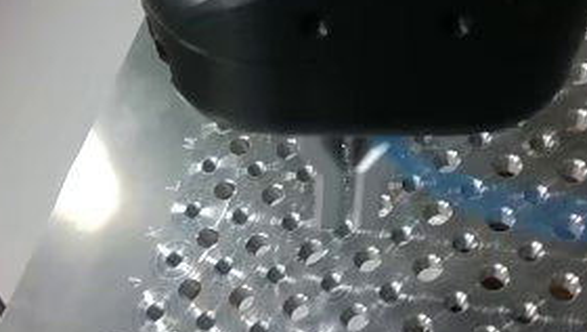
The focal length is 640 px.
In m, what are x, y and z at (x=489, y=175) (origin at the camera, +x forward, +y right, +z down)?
(0.215, 0.066, 0.003)

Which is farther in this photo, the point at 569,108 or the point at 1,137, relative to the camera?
the point at 1,137

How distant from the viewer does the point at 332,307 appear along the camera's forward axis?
0.207m

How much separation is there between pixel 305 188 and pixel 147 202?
0.063 metres

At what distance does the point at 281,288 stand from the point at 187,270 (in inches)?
1.44

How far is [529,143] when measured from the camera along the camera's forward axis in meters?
0.217

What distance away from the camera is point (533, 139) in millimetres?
218

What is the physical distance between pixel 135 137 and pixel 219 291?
8.3 cm

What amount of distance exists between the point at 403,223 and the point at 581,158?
62 mm

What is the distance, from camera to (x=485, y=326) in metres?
0.191

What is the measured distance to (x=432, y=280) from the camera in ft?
0.665

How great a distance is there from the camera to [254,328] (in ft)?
0.690

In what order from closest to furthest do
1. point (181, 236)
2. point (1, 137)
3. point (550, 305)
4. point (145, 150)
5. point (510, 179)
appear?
point (550, 305), point (510, 179), point (181, 236), point (145, 150), point (1, 137)

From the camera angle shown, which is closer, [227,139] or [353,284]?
[353,284]

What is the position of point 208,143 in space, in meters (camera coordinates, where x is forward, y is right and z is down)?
(0.255, -0.034, -0.009)

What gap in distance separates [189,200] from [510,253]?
11.7 centimetres

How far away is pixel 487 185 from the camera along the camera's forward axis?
0.702 feet

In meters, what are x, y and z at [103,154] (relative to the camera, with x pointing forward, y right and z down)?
(0.267, -0.079, -0.005)

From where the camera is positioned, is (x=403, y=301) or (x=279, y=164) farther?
(x=279, y=164)

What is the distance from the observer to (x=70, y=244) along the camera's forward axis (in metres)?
0.247

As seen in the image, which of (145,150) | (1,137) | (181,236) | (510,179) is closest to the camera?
(510,179)

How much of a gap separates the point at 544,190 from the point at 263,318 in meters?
0.101

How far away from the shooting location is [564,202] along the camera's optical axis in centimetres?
20.3
